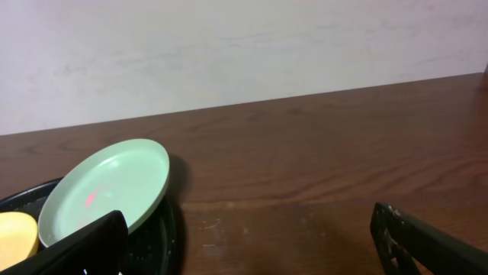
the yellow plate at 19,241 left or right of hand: left
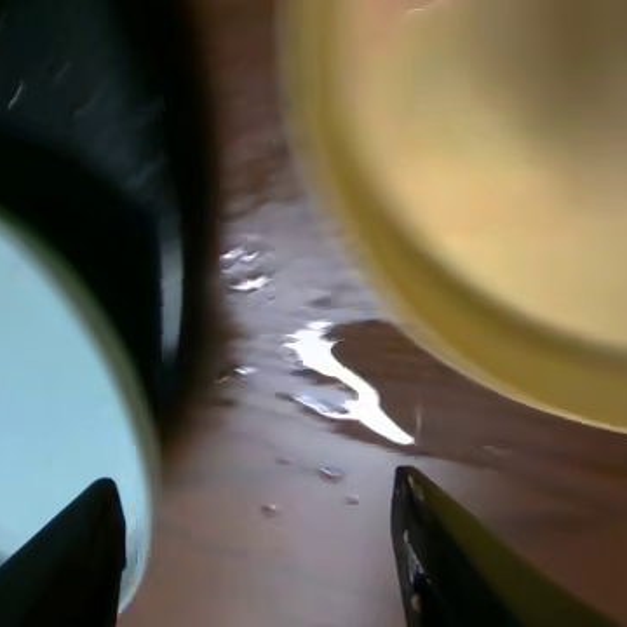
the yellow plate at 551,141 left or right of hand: right
